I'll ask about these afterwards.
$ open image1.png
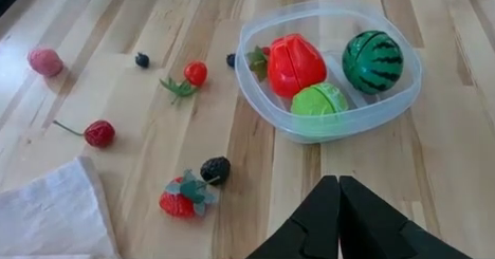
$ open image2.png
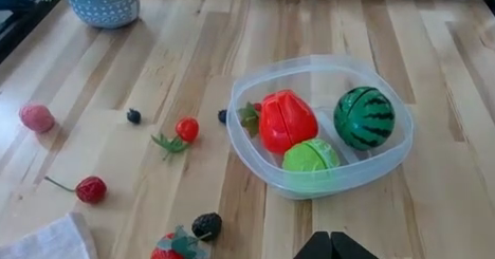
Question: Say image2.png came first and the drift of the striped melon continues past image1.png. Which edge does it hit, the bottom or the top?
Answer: the top

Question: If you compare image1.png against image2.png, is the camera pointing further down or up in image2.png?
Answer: up

